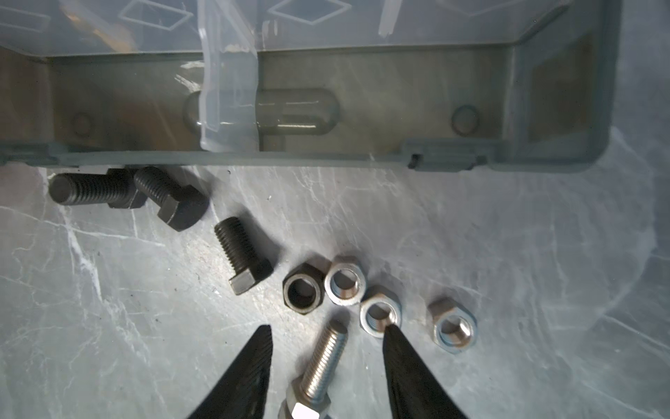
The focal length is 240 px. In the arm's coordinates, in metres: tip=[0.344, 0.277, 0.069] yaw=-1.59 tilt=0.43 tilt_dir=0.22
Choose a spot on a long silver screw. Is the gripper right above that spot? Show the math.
Long silver screw: pixel (325, 359)
Spot straight below the gripper: (333, 293)
Error right in the image ≈ -0.005 m
Error up in the image ≈ -0.036 m
Image right, in the arm's axes = (cos(yaw), sin(yaw)) = (cos(-1.59), sin(-1.59)) = (-0.019, -1.000)
Image up, in the arm's axes = (-sin(yaw), cos(yaw)) = (1.000, -0.019)
Move = error right × image right + error up × image up = -0.005 × (-0.019, -1.000) + (-0.036) × (1.000, -0.019) = (-0.036, 0.006) m
Target = tip + move = (0.344, 0.277) + (-0.036, 0.006) = (0.308, 0.283) m
Length of the move = √((-0.036)² + 0.006²) = 0.036 m
Lined up (within 0.02 m)? 0.036 ≥ 0.02, so no
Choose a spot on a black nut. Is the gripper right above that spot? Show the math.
Black nut: pixel (303, 290)
Spot straight below the gripper: (333, 293)
Error right in the image ≈ -0.020 m
Error up in the image ≈ -0.003 m
Image right, in the arm's axes = (cos(yaw), sin(yaw)) = (cos(-1.59), sin(-1.59)) = (-0.019, -1.000)
Image up, in the arm's axes = (-sin(yaw), cos(yaw)) = (1.000, -0.019)
Move = error right × image right + error up × image up = -0.020 × (-0.019, -1.000) + (-0.003) × (1.000, -0.019) = (-0.003, 0.020) m
Target = tip + move = (0.344, 0.277) + (-0.003, 0.020) = (0.341, 0.297) m
Length of the move = √((-0.003)² + 0.020²) = 0.02022 m
Lined up (within 0.02 m)? 0.02022 ≥ 0.02, so no
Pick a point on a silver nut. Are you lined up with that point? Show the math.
Silver nut: pixel (380, 311)
Spot straight below the gripper: (333, 293)
Error right in the image ≈ 0.028 m
Error up in the image ≈ -0.013 m
Image right, in the arm's axes = (cos(yaw), sin(yaw)) = (cos(-1.59), sin(-1.59)) = (-0.019, -1.000)
Image up, in the arm's axes = (-sin(yaw), cos(yaw)) = (1.000, -0.019)
Move = error right × image right + error up × image up = 0.028 × (-0.019, -1.000) + (-0.013) × (1.000, -0.019) = (-0.014, -0.028) m
Target = tip + move = (0.344, 0.277) + (-0.014, -0.028) = (0.330, 0.249) m
Length of the move = √((-0.014)² + (-0.028)²) = 0.031 m
Lined up (within 0.02 m)? 0.031 ≥ 0.02, so no
